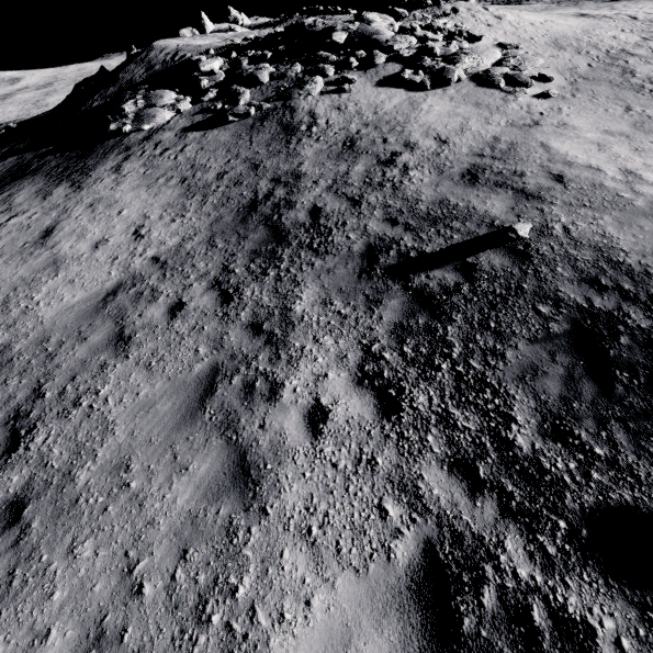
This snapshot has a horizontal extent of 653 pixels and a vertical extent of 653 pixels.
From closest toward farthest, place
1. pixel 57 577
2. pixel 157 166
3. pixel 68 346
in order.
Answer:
pixel 57 577 → pixel 68 346 → pixel 157 166

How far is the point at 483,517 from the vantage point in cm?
373

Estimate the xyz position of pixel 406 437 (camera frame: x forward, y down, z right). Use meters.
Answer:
(4.49, 1.43, 1.04)

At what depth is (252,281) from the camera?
7.50m

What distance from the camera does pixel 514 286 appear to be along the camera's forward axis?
621cm

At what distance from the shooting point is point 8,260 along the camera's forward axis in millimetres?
9280

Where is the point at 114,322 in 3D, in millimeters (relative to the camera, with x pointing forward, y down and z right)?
(7205, -82, -4338)

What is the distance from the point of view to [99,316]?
7435mm

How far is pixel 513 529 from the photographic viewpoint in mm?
3623

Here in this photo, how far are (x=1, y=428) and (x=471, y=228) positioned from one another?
30.6ft

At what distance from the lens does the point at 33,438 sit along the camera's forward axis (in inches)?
213

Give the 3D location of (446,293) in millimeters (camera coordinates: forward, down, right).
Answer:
(6383, -589, 2173)

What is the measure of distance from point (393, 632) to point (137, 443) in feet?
13.1

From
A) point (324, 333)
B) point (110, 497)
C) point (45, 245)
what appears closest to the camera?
point (110, 497)

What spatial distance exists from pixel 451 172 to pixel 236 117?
28.2 feet

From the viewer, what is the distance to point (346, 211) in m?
8.79

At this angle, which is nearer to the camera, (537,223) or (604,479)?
(604,479)

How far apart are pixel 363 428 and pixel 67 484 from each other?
411 centimetres

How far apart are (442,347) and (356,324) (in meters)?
1.50

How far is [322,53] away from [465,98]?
6.81m

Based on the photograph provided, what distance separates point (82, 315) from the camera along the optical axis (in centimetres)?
756

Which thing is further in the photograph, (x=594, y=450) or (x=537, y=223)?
(x=537, y=223)

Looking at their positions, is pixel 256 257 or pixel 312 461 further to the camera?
pixel 256 257
